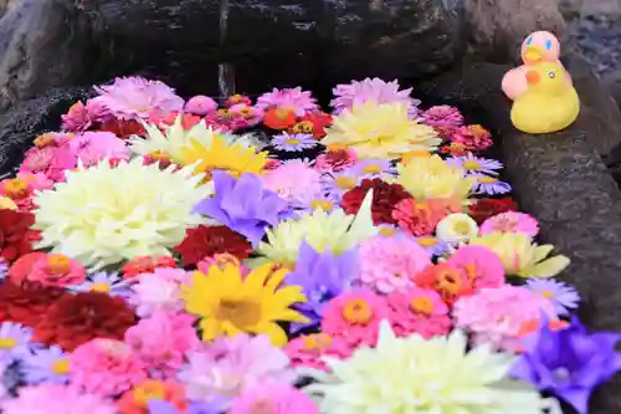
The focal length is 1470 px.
What length does the yellow sunflower located at (242,302) have?
A: 0.1 feet
B: 0.3 feet
C: 0.2 feet
B
Please work out how wide the yellow rubber duck is.
A: 0.6 feet
B: 0.9 feet
C: 0.2 feet
D: 0.4 feet
C
What distance is the yellow sunflower located at (242,302) from the camera at?
A: 1.7 feet
B: 7.1 feet
C: 3.5 feet
C
How far is it from the yellow rubber duck located at (545,101) over to the yellow sunflower located at (242,302)?
A: 0.8 feet
B: 4.9 feet
C: 2.6 feet
D: 1.4 feet
D
